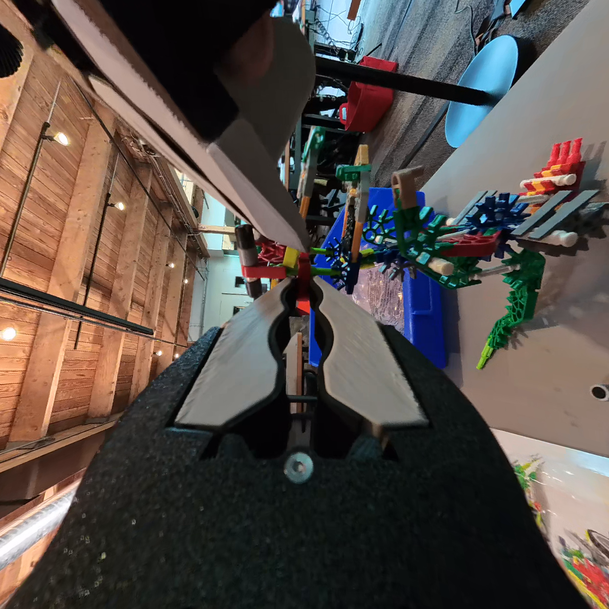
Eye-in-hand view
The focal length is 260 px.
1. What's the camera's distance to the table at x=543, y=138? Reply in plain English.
The camera is 191 mm from the table at x=543, y=138.
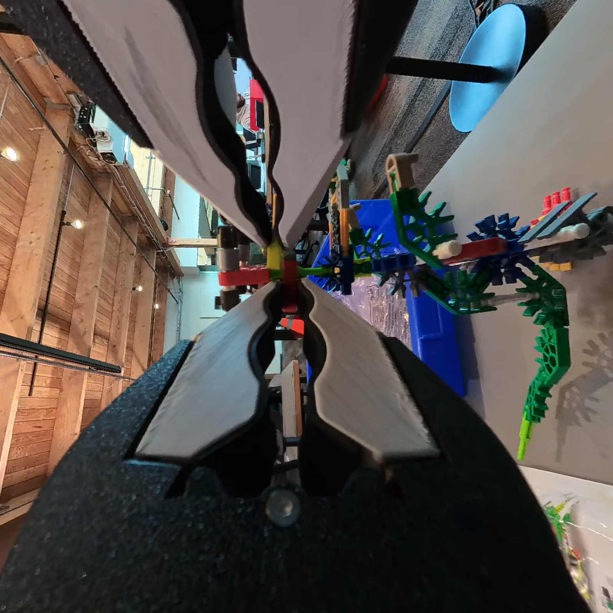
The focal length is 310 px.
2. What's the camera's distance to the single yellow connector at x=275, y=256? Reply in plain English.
The camera is 133 mm from the single yellow connector at x=275, y=256.
